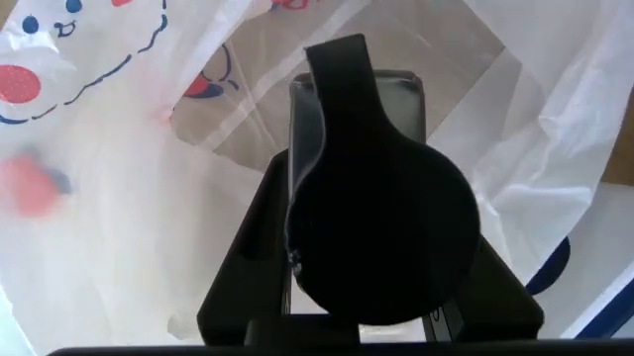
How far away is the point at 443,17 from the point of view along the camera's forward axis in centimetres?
18.4

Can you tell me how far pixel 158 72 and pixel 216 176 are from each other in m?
0.083

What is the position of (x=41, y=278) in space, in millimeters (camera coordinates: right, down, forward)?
(-106, 39, 124)

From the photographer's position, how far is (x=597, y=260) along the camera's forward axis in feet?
0.437

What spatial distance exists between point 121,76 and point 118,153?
0.040 metres

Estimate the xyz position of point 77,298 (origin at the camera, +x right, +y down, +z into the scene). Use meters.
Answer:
(-0.102, 0.052, 0.139)

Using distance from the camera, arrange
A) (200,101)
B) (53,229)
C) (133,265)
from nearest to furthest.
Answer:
(53,229) < (133,265) < (200,101)

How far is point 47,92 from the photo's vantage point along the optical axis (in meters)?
0.108

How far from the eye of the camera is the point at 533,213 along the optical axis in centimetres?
14.2

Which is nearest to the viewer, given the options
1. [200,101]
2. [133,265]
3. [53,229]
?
[53,229]

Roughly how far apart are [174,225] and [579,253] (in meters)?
0.202

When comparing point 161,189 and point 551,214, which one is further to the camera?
point 161,189

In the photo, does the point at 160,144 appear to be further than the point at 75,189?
Yes

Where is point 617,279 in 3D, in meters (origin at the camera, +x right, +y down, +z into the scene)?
(0.120, 0.041, 0.128)

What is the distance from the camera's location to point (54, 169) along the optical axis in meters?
0.125

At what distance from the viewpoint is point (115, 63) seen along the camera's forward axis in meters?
0.117

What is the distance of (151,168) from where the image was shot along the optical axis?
0.551 ft

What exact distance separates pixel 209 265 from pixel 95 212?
0.076 m

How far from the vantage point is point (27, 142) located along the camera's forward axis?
114mm

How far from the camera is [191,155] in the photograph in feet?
0.640

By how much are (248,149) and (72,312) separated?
0.121 metres

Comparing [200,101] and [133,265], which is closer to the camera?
[133,265]

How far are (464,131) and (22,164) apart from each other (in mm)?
198
